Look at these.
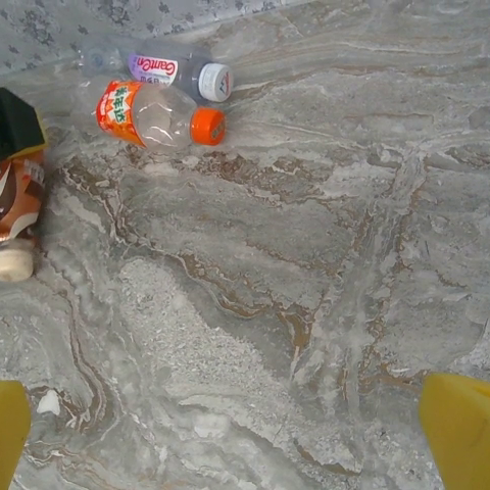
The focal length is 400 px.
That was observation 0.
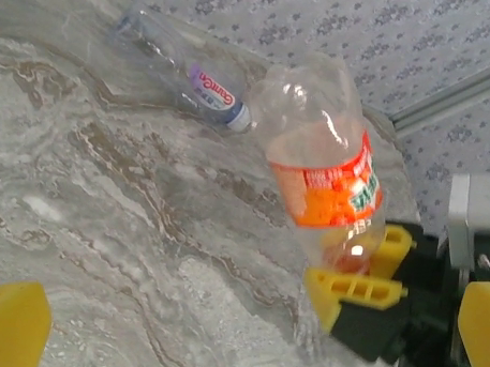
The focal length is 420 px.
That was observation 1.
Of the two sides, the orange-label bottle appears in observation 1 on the right.
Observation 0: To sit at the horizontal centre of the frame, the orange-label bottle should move right.
